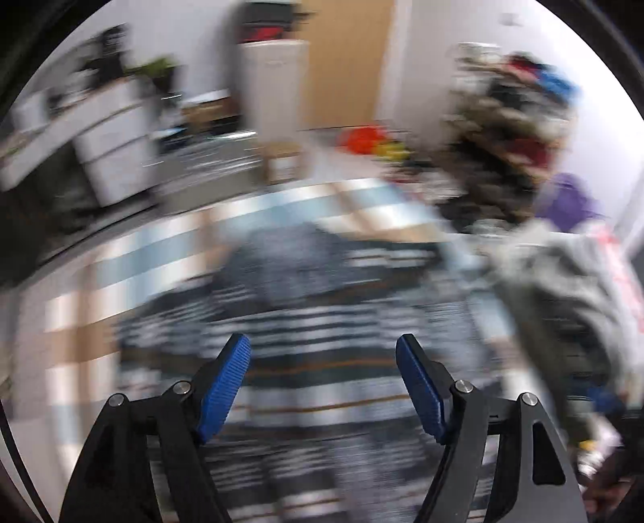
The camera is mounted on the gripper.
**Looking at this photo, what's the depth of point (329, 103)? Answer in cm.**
158.7 cm

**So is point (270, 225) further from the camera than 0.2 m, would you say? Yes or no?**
yes

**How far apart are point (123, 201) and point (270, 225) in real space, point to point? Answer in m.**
1.315 m

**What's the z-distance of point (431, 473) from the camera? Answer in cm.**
19.1 cm

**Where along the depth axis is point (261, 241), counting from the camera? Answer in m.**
0.386 m

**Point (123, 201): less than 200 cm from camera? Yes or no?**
yes

